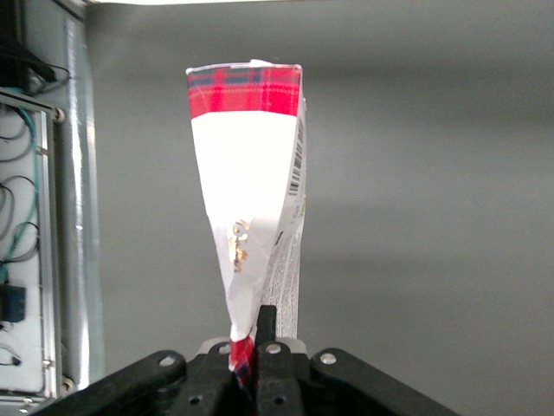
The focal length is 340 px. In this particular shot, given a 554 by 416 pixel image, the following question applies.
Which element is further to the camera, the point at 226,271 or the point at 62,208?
the point at 62,208

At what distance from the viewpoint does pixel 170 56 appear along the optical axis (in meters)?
0.566

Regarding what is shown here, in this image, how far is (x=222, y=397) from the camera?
0.087 metres

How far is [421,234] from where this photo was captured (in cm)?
55.8

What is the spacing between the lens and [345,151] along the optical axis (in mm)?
557

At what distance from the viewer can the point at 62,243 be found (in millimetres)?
591

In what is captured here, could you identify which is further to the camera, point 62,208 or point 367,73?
point 62,208

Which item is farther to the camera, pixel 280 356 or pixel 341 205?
pixel 341 205

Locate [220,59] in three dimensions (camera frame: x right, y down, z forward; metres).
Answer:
(-0.099, -0.256, 0.560)

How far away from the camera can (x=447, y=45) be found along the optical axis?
1.748 feet

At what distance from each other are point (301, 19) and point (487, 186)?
0.409 metres

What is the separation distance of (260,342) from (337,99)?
49.9cm

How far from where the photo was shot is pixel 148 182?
58.5cm

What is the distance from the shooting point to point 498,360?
1.852 ft

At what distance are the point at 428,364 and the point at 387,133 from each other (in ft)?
1.313

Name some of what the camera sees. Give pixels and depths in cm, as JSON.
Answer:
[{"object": "red cookie box", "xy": [252, 209], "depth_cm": 10.8}]

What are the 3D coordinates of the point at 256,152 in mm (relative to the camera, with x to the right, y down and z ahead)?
(-7, -19, 107)

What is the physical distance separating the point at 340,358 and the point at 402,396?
22mm
